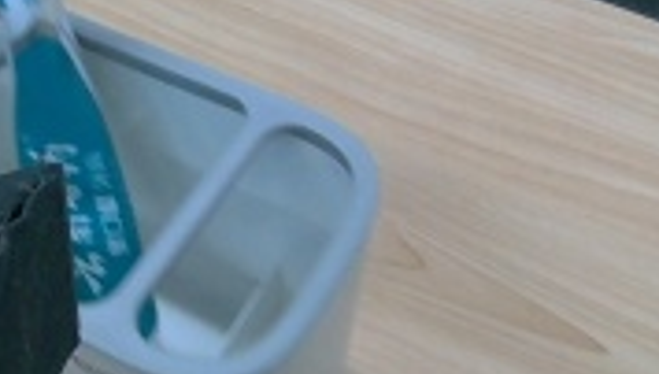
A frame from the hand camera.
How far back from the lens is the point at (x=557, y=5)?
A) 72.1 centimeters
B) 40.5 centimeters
B

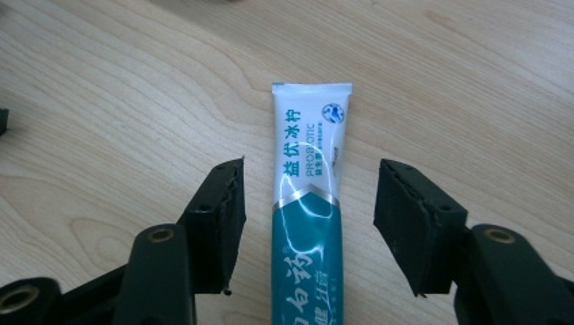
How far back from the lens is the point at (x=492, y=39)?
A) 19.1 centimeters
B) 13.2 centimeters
A

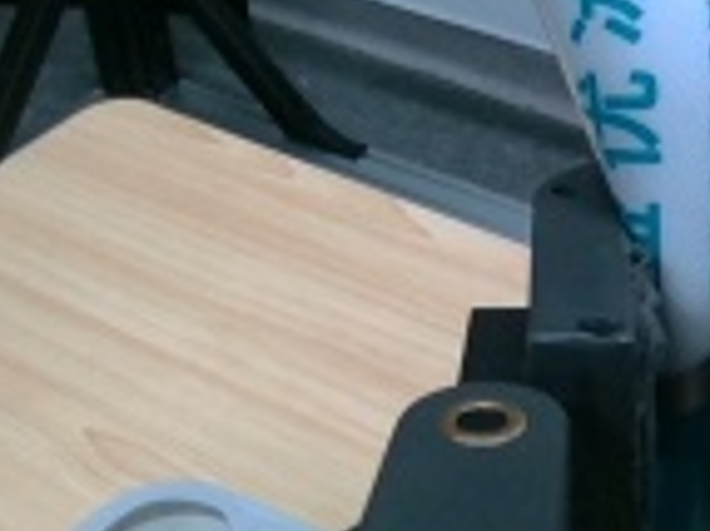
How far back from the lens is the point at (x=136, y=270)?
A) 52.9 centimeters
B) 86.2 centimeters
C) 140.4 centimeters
A

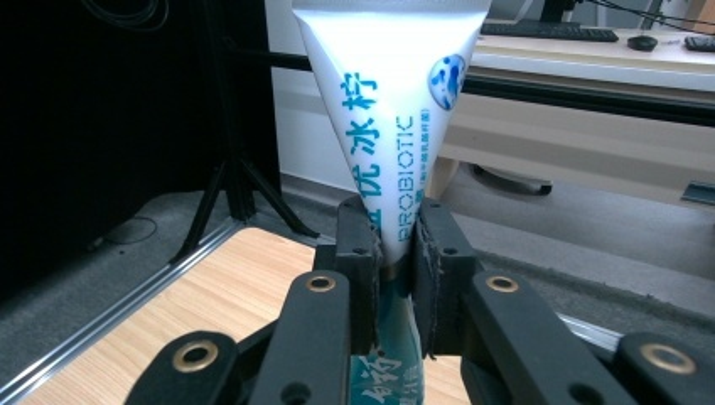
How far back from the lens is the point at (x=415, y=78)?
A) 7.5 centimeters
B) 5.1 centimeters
A

